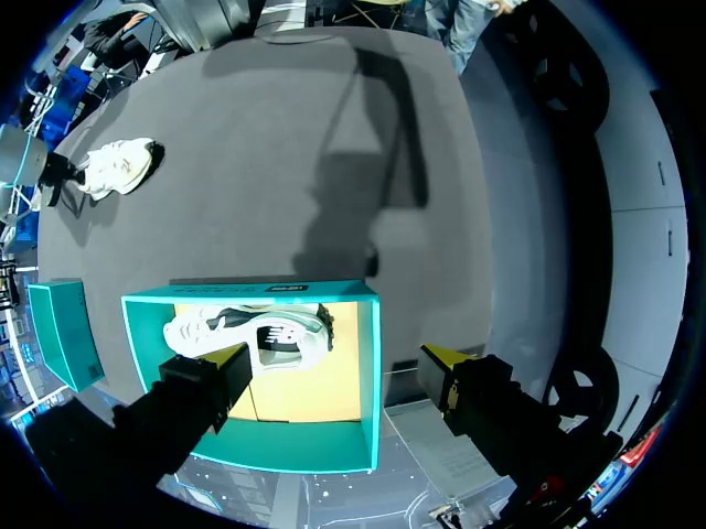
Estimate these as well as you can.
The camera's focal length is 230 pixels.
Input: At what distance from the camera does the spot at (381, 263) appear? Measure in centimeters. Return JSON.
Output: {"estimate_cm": 38.8}
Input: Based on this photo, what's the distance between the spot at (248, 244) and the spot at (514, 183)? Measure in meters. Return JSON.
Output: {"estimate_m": 1.266}
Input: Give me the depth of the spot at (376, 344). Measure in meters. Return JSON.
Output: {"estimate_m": 0.252}
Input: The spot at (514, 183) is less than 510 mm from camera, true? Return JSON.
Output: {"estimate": false}
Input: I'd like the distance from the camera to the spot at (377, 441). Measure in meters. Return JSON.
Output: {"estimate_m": 0.259}
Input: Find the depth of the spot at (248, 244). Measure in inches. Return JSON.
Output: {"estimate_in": 14.6}
